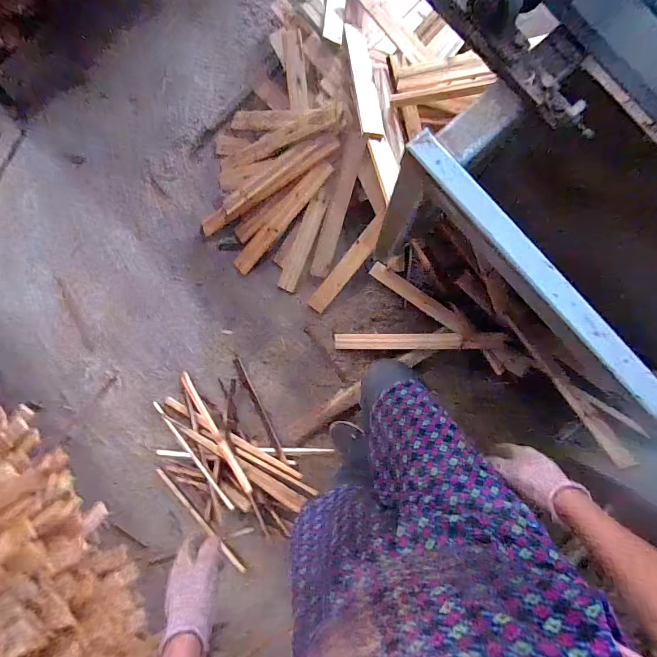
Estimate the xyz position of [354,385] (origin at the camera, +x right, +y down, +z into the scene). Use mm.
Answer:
(93, 208, 1315)

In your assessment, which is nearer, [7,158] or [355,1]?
[355,1]

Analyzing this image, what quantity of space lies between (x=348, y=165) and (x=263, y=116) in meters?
0.37

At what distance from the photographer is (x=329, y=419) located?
4.286 ft

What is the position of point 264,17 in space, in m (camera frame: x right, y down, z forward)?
(-0.237, -1.160, 1.351)

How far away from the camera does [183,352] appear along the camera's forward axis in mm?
1353

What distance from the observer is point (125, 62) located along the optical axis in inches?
53.51

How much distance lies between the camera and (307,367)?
4.367ft

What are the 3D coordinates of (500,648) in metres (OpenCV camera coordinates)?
(0.106, 0.196, 0.222)

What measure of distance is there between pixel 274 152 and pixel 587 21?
0.91m

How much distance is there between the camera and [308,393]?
1329 mm

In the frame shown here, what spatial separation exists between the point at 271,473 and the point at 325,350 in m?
0.47

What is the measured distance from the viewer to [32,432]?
1.18 meters

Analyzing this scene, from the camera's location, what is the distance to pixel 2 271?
1373 millimetres

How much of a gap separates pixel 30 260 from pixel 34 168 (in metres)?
0.35

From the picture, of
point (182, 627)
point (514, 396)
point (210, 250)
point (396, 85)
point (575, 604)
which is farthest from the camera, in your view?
point (210, 250)

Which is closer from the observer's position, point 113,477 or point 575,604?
point 575,604

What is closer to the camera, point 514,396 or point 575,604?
point 575,604

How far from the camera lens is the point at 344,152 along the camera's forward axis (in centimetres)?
114.2

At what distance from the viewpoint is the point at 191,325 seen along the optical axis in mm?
1351

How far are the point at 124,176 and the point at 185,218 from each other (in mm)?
308

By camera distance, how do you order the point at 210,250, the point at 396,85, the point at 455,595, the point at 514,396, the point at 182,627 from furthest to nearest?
the point at 210,250
the point at 514,396
the point at 396,85
the point at 182,627
the point at 455,595

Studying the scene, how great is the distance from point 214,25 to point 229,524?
5.893 ft
